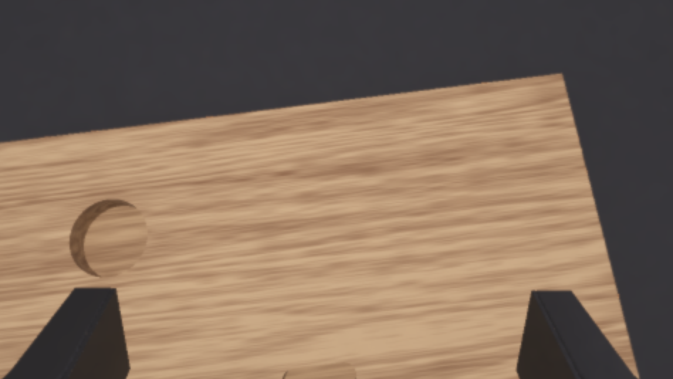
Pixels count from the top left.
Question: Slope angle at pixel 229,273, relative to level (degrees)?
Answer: 0°

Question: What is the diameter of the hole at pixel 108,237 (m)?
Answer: 0.023 metres

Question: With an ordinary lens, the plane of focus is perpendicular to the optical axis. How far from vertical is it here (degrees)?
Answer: 76°

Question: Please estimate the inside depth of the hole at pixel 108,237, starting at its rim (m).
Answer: 0.010 metres

